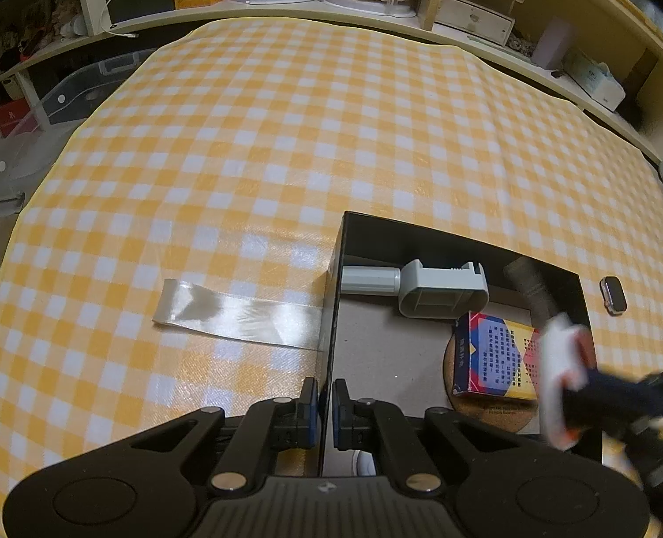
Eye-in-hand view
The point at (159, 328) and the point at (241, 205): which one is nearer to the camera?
the point at (159, 328)
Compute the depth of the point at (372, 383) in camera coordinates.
21.1 cm
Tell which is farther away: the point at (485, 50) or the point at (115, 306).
the point at (485, 50)
